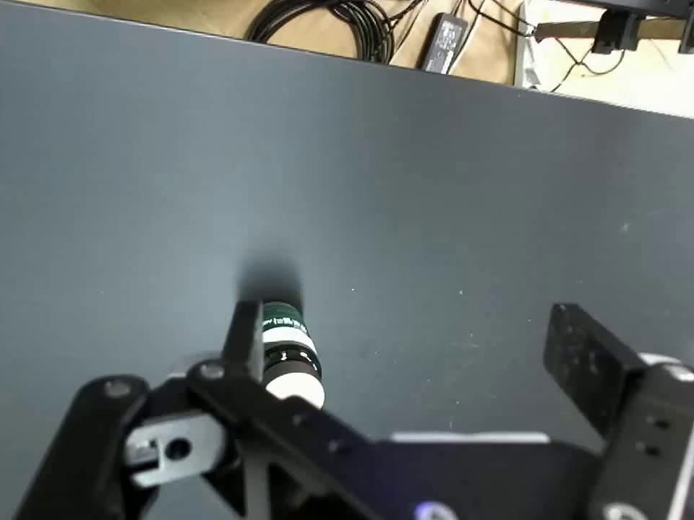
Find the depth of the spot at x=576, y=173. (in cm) 55 centimetres
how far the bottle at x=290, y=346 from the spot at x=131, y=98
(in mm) 239 millimetres
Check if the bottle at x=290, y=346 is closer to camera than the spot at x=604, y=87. yes
